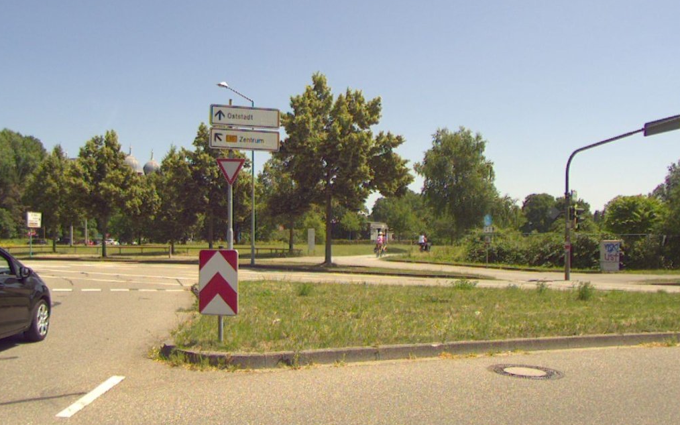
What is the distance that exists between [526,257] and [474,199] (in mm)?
22910

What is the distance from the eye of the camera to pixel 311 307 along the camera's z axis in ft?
35.1

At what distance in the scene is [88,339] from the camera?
27.3ft

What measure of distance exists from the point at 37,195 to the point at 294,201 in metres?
33.5

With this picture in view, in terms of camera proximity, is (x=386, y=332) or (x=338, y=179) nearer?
(x=386, y=332)

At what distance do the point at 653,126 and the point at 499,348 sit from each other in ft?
64.3

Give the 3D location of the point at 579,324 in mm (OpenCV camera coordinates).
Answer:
(3321, 1535, 9978)

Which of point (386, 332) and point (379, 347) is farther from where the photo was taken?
point (386, 332)

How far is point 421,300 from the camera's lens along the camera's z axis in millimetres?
12282

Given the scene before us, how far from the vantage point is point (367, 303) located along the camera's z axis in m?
11.8

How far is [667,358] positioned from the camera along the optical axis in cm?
854

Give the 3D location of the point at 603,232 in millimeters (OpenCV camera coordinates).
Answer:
(13787, 1061, 37988)

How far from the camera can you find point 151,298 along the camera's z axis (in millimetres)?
13745

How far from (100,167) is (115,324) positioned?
40.3 metres

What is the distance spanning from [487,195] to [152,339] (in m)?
58.8

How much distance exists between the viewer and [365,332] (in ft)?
27.6

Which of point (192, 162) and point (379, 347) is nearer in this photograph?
point (379, 347)

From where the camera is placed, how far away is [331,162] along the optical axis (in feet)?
118

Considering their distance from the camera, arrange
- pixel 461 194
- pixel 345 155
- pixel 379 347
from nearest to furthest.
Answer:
pixel 379 347
pixel 345 155
pixel 461 194

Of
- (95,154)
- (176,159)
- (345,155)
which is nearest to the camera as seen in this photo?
(345,155)

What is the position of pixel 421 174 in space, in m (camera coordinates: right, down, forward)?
(7.23, -3.36, 63.07)

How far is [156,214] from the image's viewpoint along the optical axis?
5610 centimetres

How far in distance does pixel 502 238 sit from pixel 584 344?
34519 mm
